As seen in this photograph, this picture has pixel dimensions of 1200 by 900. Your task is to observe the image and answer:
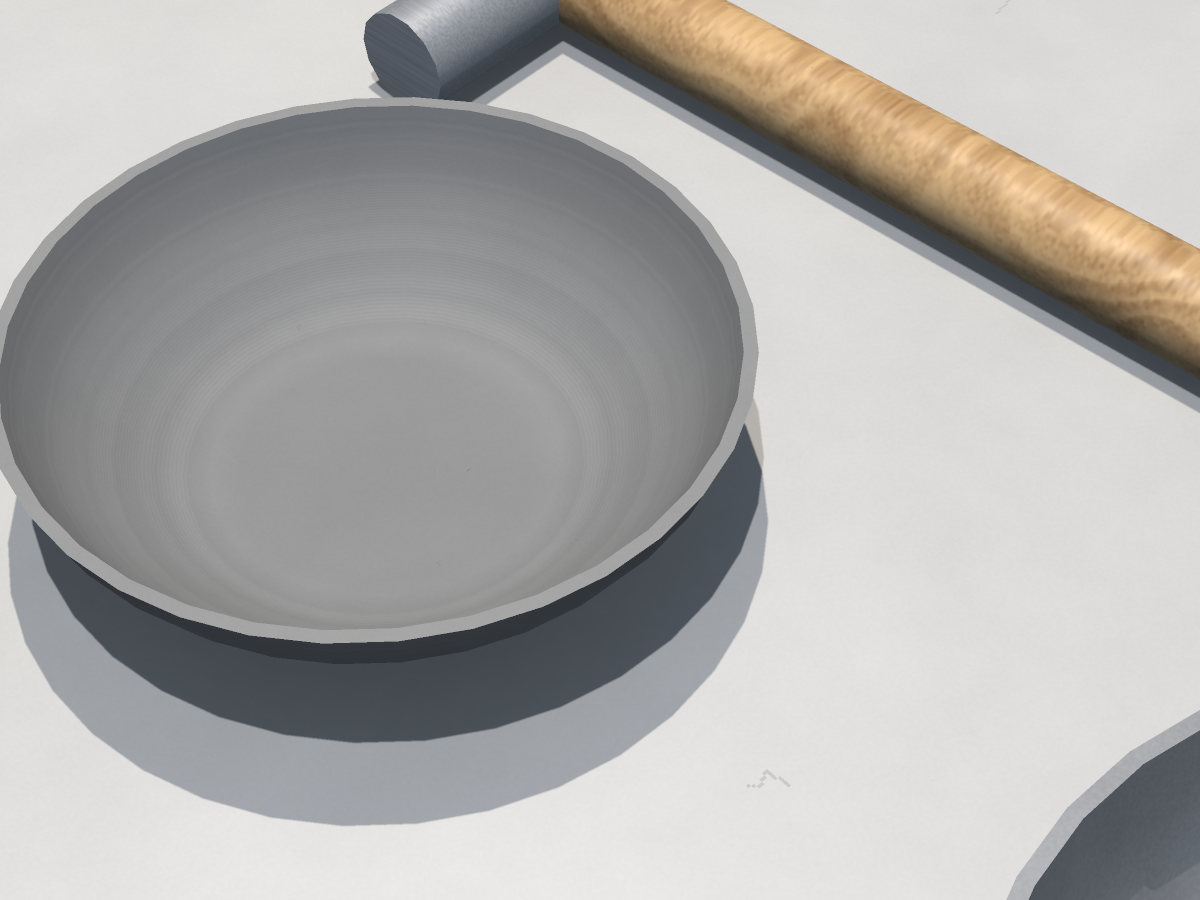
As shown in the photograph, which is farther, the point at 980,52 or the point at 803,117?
the point at 980,52

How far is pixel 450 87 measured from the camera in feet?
1.829

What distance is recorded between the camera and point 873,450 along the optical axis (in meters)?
0.489

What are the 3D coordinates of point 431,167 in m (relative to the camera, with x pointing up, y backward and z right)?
(0.063, -0.510, -0.038)

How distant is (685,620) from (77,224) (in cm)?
15.3

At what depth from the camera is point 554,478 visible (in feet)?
1.566

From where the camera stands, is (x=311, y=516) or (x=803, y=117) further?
(x=803, y=117)

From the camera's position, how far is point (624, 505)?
46.2 centimetres

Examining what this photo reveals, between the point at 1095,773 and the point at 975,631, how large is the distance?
39mm

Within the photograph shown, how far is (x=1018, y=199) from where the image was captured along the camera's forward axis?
508mm

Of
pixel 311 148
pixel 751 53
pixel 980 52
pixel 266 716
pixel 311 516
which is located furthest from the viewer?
pixel 980 52

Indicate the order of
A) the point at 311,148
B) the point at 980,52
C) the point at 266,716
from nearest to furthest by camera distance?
the point at 266,716 < the point at 311,148 < the point at 980,52

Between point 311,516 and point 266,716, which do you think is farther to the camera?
point 311,516

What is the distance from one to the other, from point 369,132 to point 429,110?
15mm

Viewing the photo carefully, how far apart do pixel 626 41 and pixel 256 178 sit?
110 millimetres

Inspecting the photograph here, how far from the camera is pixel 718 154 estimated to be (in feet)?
1.822

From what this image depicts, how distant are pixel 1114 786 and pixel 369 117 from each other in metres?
0.236

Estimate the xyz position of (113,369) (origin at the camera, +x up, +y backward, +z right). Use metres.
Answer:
(0.017, -0.481, -0.103)

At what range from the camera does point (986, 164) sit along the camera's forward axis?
0.514m

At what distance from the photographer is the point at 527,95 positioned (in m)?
0.571

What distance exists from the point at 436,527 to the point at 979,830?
12.7 cm

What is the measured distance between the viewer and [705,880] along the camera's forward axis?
0.416 metres

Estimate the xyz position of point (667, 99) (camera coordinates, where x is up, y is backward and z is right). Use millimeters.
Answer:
(88, -570, 17)
